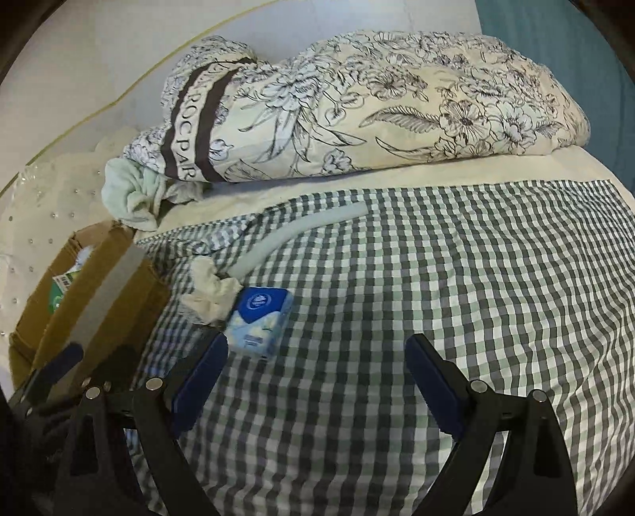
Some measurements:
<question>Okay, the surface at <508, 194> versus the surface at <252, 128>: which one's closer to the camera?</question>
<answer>surface at <508, 194></answer>
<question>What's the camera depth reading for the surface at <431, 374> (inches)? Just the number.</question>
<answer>3.2</answer>
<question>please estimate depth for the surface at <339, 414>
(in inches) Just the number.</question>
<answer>6.5</answer>
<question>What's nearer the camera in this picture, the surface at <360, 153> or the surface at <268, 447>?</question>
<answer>surface at <268, 447></answer>
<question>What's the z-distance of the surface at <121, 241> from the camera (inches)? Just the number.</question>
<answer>9.4</answer>
